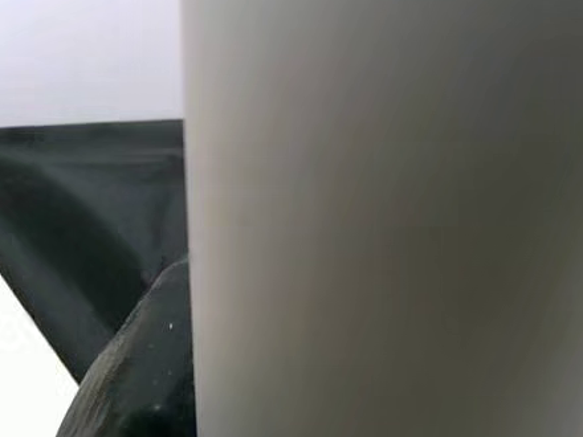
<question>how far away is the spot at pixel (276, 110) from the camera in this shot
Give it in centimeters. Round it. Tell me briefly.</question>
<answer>Looks like 5 cm.</answer>
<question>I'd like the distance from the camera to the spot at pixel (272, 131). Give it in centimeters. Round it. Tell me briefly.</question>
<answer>Approximately 5 cm.</answer>
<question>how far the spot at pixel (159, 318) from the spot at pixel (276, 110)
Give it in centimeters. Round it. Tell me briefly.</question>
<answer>Looks like 3 cm.</answer>
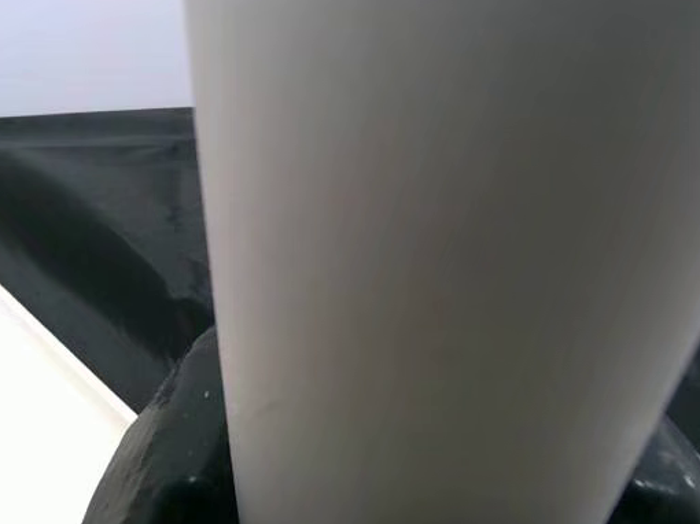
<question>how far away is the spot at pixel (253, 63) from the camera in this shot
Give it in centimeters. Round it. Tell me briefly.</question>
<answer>Looks like 5 cm.</answer>
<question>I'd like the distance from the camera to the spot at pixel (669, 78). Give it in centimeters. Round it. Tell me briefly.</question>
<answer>Approximately 4 cm.</answer>
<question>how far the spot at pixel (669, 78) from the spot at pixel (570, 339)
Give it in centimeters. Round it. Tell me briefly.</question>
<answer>Looks like 2 cm.</answer>
